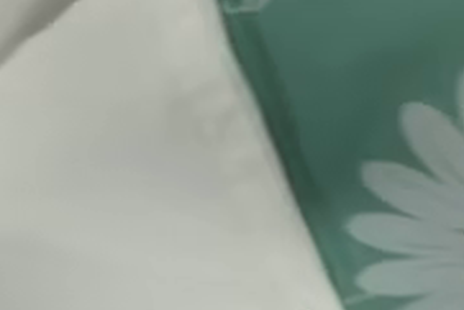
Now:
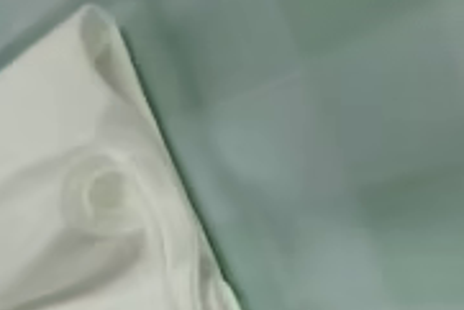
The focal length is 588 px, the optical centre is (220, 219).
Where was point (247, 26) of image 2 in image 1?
out of view
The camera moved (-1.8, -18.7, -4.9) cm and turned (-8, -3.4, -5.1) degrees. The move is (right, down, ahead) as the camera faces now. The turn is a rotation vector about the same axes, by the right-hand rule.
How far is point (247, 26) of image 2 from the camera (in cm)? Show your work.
Match in image 1: out of view, so can't triangulate
Depth ≈ 17.8 cm
